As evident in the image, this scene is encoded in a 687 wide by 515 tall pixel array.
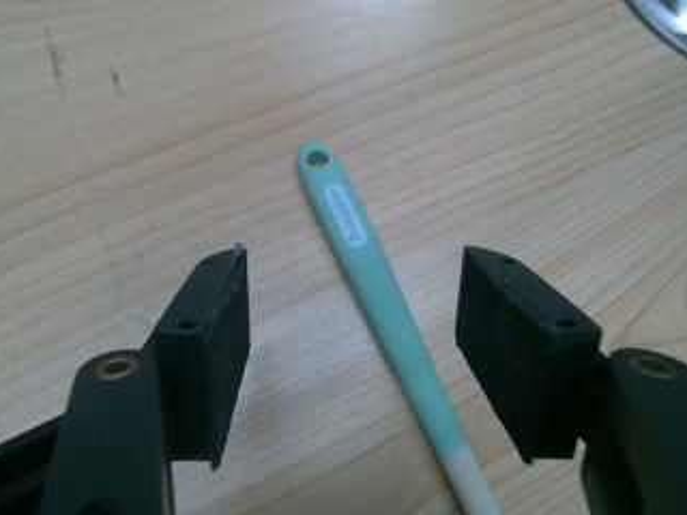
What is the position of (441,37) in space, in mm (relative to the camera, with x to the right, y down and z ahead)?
(41, -92, 198)

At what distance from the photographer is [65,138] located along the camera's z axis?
161 millimetres

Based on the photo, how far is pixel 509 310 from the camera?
0.272 feet

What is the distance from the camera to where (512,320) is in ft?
0.27

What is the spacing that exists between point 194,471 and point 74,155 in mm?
116

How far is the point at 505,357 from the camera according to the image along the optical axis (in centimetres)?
8.5

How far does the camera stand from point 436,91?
18.6 cm

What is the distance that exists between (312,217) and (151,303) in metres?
0.06

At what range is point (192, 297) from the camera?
0.08 metres

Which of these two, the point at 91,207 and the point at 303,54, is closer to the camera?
the point at 91,207

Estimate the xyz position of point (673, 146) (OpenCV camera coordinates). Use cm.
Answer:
(12.3, -4.2, 18.4)

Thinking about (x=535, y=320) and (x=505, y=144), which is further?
(x=505, y=144)

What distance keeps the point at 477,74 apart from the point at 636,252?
0.09 metres

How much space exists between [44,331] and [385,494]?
11.0 centimetres

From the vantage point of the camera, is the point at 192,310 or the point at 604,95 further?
the point at 604,95

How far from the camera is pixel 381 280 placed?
14.3 cm

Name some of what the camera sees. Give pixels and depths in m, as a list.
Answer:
- brush (374, 282): 0.143 m

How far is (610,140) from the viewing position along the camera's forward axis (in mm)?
183
